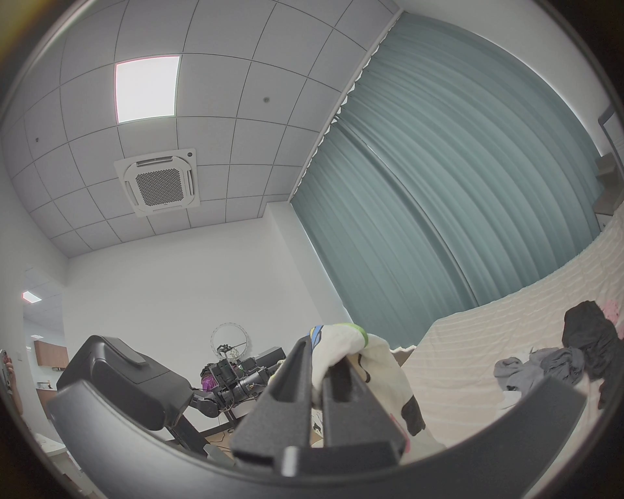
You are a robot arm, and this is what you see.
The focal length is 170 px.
What's the depth of the spot at (299,274) in this frame? Reply in plain English.
From where the picture was taken, the spot at (299,274) is about 2.45 metres away.

Is the camera more than 0.83 metres away from the spot at (193,346)? Answer yes or no.
yes

Could you estimate how much farther the spot at (177,186) is from the camera than the spot at (451,257)? Reply in plain English.
Along the viewing axis, the spot at (177,186) lies beyond the spot at (451,257) by 0.47 metres.

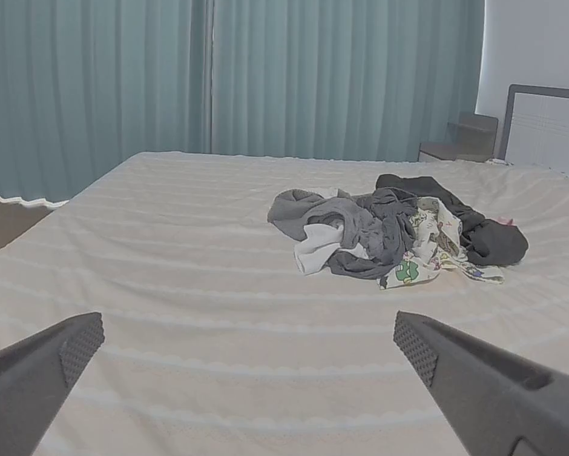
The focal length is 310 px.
What's the depth of the spot at (321,114) in this frame? Reply in plain English.
From where the picture was taken, the spot at (321,114) is about 1.66 metres away.

Is the camera more than 2.7 metres away from the spot at (201,26)? Answer yes or no.
no

Could you estimate how much farther the spot at (394,122) is from the camera than the spot at (129,170)? Reply in plain English.
Along the viewing axis, the spot at (394,122) lies beyond the spot at (129,170) by 0.64 metres.

